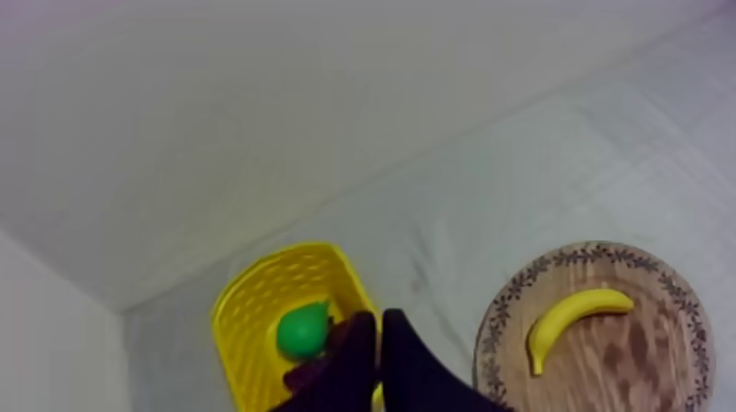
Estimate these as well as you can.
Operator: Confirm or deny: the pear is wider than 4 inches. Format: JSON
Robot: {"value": false}
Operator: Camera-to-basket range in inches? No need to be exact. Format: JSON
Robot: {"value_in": 21}
